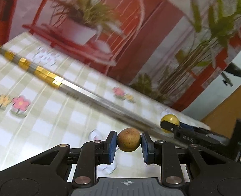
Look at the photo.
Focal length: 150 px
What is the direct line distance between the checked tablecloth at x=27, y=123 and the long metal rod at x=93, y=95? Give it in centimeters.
17.3 centimeters
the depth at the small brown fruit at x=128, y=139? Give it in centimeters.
13.0 centimeters
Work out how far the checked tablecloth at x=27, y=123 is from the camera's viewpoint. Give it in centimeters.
26.2 centimeters
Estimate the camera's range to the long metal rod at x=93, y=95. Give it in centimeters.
37.7 centimeters
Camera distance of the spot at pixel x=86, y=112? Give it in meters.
0.363 meters
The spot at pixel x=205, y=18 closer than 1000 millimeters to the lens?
Yes
